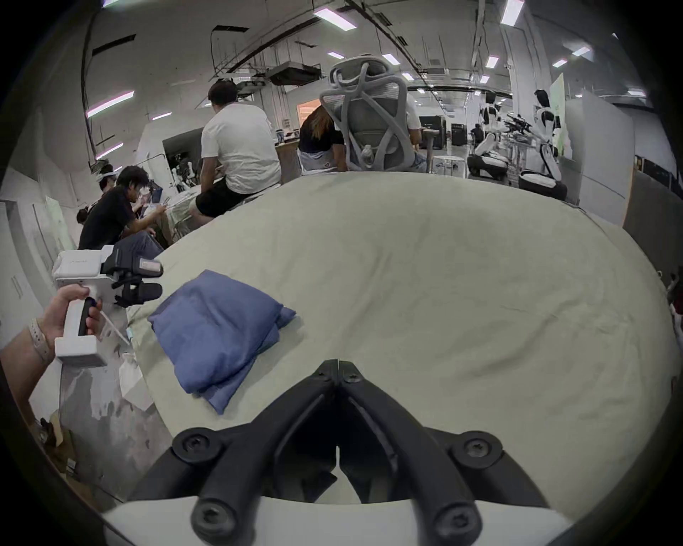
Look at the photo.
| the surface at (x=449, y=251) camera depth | 33 cm |
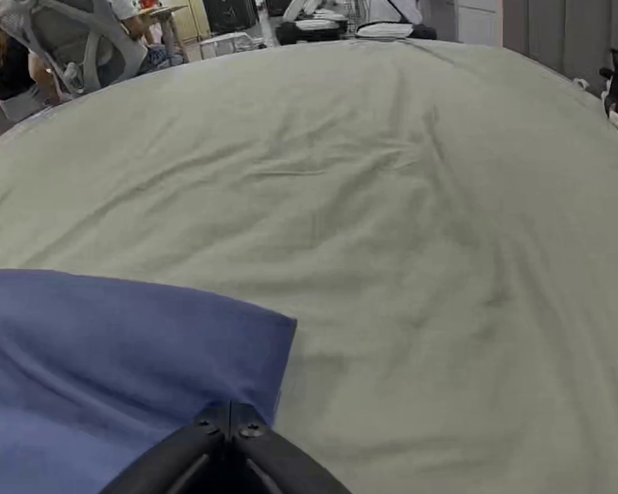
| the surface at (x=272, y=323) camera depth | 14 cm |
